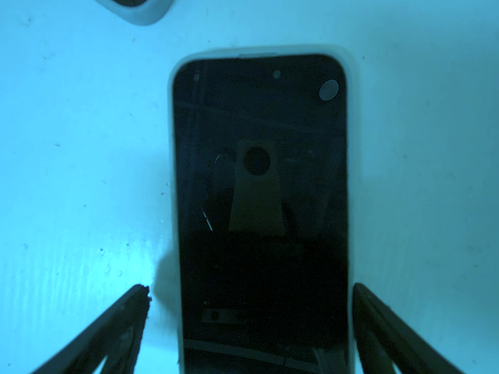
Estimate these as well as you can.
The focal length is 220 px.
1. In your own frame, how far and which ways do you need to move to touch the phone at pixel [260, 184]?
Right by 0.7 cm, up by 4.0 cm, forward by 2.1 cm
